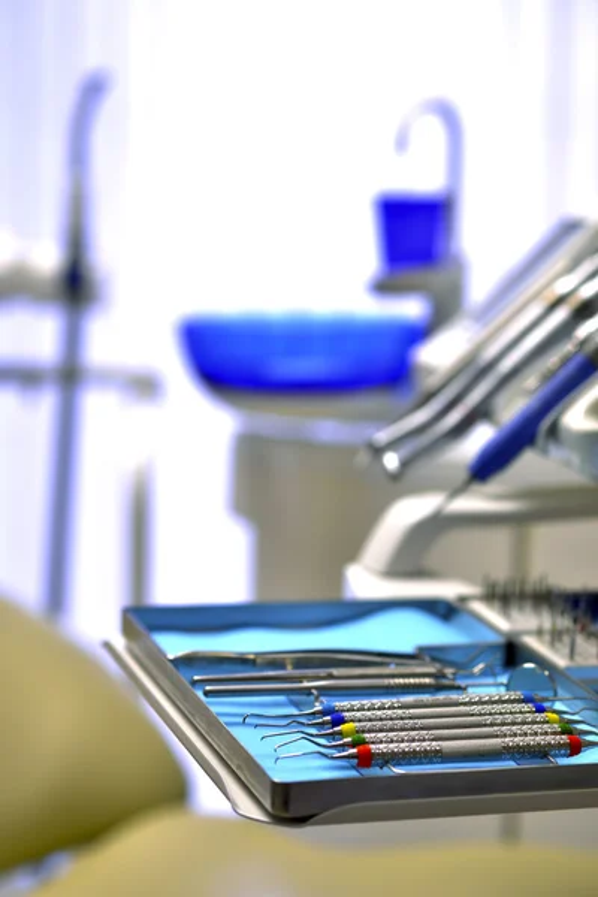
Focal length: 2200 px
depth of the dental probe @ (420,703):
1.11 meters
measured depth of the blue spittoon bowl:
2.15 meters
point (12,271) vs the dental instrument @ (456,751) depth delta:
1.78 meters
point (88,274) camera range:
2.85 meters
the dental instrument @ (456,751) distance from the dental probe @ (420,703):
0.07 meters
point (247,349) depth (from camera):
2.17 meters
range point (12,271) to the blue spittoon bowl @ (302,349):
0.77 meters
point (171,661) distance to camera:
1.18 meters
